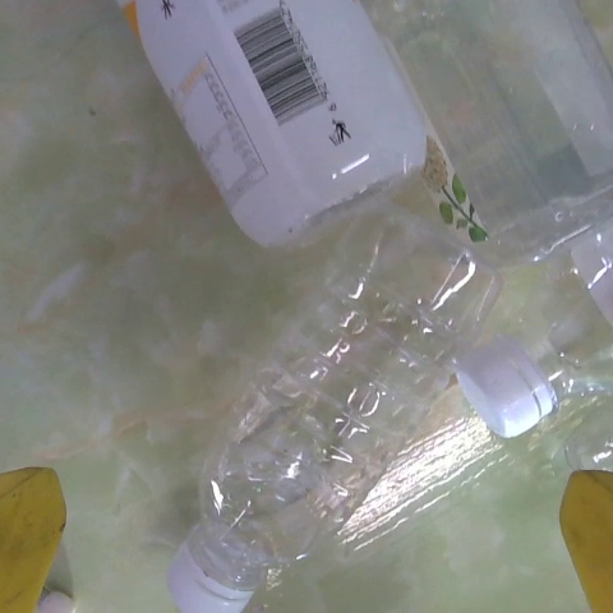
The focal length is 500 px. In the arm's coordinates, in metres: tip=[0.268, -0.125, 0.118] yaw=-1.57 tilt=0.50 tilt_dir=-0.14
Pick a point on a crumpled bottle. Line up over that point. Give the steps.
Crumpled bottle: at (332, 448)
Spot straight below the gripper: (292, 375)
Error right in the image ~ 0.016 m
Error up in the image ~ -0.028 m
Image right, in the arm's axes = (cos(yaw), sin(yaw)) = (cos(-1.57), sin(-1.57)) = (0.001, -1.000)
Image up, in the arm's axes = (-sin(yaw), cos(yaw)) = (1.000, 0.001)
Move = error right * image right + error up * image up = 0.016 * (0.001, -1.000) + (-0.028) * (1.000, 0.001) = (-0.028, -0.016) m
Target = tip + move = (0.268, -0.125) + (-0.028, -0.016) = (0.240, -0.141) m
Distance to move = sqrt((-0.028)**2 + (-0.016)**2) = 0.032 m
Already lined up (within 0.02 m)? 0.032 >= 0.02, so no
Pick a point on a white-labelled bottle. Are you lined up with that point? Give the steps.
White-labelled bottle: at (280, 115)
Spot straight below the gripper: (292, 375)
Error right in the image ~ -0.006 m
Error up in the image ~ 0.078 m
Image right, in the arm's axes = (cos(yaw), sin(yaw)) = (cos(-1.57), sin(-1.57)) = (0.001, -1.000)
Image up, in the arm's axes = (-sin(yaw), cos(yaw)) = (1.000, 0.001)
Move = error right * image right + error up * image up = -0.006 * (0.001, -1.000) + 0.078 * (1.000, 0.001) = (0.078, 0.006) m
Target = tip + move = (0.268, -0.125) + (0.078, 0.006) = (0.346, -0.119) m
Distance to move = sqrt(0.078**2 + 0.006**2) = 0.078 m
Lined up (within 0.02 m)? 0.078 >= 0.02, so no
